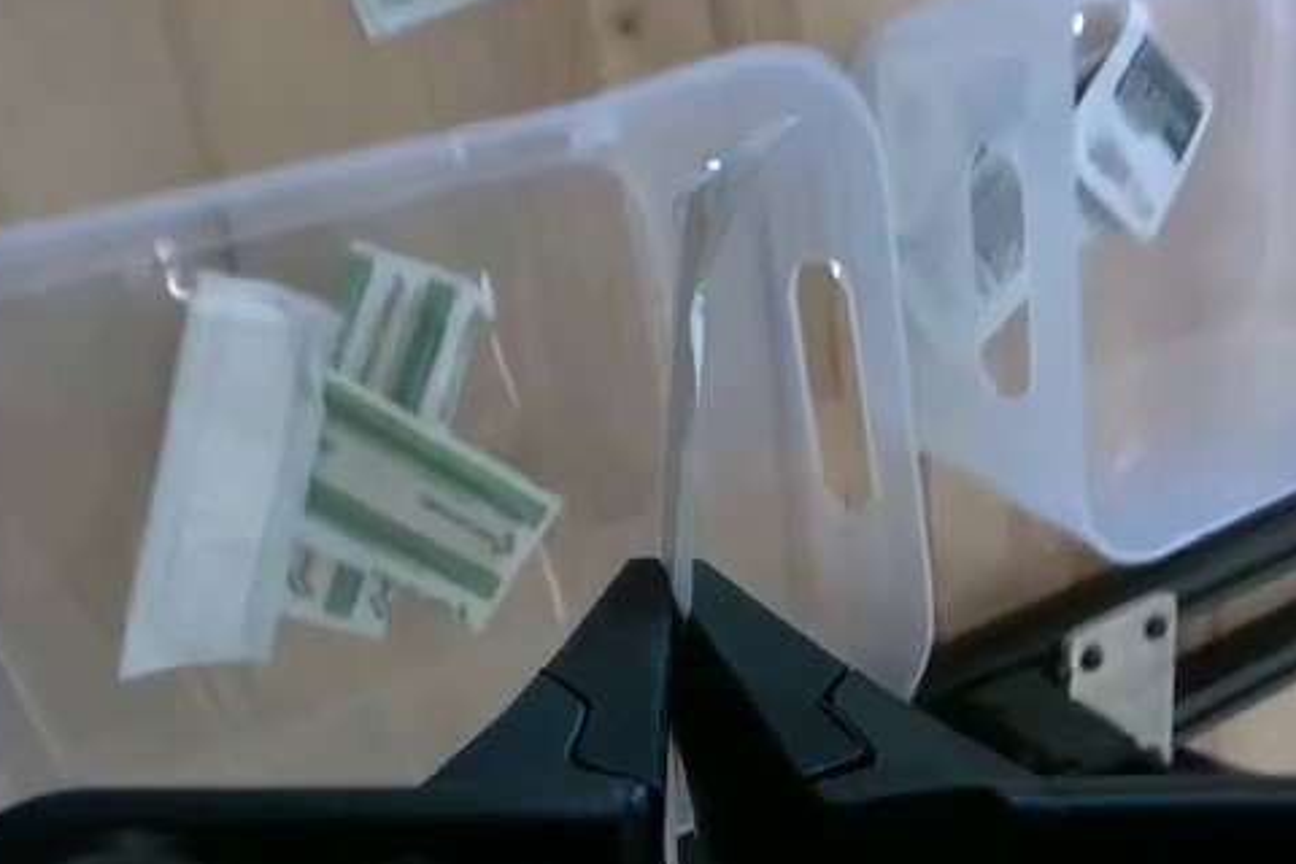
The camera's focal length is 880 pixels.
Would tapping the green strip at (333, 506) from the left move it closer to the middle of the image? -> yes
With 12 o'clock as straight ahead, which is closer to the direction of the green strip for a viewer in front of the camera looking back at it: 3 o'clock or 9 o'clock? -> 3 o'clock
